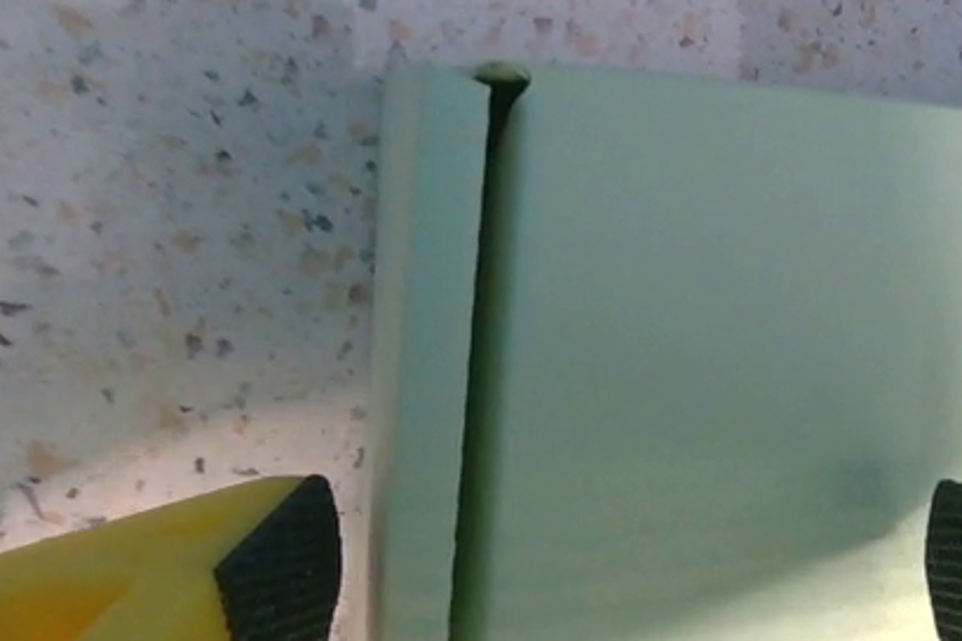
Operator: From the tips of the fingers, how far is it to the box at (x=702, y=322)?
Robot: 0.9 inches
